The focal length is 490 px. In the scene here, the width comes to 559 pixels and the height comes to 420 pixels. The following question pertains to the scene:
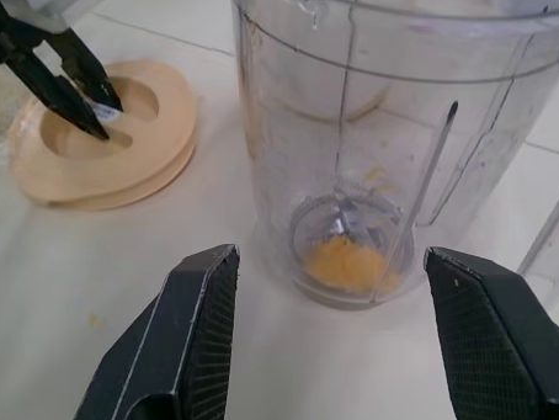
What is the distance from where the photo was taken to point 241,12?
0.519 ft

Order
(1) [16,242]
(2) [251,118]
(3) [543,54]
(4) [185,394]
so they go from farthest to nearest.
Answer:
(1) [16,242]
(2) [251,118]
(3) [543,54]
(4) [185,394]

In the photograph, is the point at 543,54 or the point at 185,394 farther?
the point at 543,54

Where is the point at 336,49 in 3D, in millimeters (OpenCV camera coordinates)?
(16, -45, 136)

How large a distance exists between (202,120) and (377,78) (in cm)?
24.2

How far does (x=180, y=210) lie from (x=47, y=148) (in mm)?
102

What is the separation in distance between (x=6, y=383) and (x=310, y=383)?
0.482 ft

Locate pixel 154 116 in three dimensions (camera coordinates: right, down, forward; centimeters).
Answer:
(-9.1, -6.8, 35.4)

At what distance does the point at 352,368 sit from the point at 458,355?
0.161 metres

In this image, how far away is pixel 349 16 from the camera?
12.5 cm

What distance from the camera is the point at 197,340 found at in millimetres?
65

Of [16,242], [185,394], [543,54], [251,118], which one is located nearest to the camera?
[185,394]

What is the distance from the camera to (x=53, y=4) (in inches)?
8.30

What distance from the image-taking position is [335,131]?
0.167m

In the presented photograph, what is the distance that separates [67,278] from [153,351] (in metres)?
0.228

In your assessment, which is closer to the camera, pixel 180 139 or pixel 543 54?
pixel 543 54

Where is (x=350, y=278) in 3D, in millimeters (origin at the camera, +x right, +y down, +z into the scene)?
(38, 37, 254)

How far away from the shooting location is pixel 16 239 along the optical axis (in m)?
0.283

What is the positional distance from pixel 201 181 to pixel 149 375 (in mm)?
265

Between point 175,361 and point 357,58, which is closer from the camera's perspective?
point 175,361

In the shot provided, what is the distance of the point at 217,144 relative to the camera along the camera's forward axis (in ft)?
1.132

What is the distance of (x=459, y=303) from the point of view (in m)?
0.082

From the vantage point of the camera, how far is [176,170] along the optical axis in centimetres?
32.4
